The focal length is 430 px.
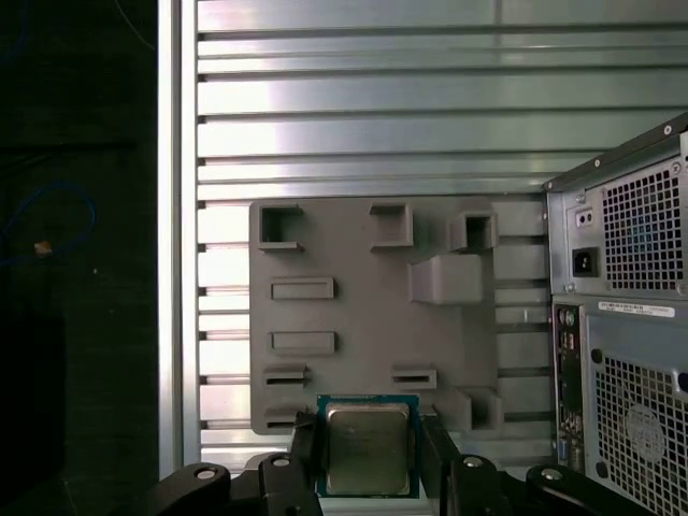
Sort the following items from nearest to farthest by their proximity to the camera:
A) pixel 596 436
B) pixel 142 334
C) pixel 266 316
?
pixel 596 436
pixel 266 316
pixel 142 334

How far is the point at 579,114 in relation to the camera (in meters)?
0.393

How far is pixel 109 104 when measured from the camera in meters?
1.245

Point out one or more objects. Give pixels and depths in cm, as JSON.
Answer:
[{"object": "cpu", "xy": [368, 447], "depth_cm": 14.9}, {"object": "grey fixture plate", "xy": [355, 313], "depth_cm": 37.6}]

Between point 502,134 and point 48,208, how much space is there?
1.319m

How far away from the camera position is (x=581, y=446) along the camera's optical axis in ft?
1.076

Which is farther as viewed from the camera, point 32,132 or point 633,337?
point 32,132

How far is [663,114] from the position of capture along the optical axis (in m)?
0.393

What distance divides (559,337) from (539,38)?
0.911 feet

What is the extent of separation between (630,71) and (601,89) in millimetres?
33

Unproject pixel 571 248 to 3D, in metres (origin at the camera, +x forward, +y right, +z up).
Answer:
(0.367, 0.197, 0.012)

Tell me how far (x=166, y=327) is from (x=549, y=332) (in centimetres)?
34.7

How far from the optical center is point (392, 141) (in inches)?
15.42

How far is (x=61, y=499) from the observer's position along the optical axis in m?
1.193

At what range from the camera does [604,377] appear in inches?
11.75

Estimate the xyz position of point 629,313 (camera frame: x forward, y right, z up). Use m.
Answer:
(0.271, 0.183, -0.032)

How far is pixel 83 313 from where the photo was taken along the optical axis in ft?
4.004
